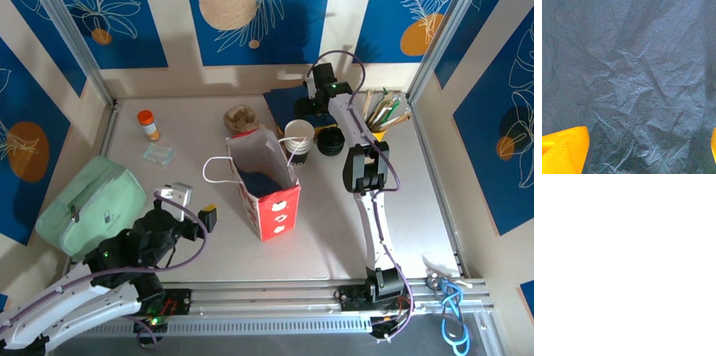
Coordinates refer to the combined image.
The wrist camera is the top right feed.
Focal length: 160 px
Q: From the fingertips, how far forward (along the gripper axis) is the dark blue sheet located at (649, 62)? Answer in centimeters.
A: 2.7 centimeters
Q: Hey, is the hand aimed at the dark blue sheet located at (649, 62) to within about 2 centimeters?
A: no
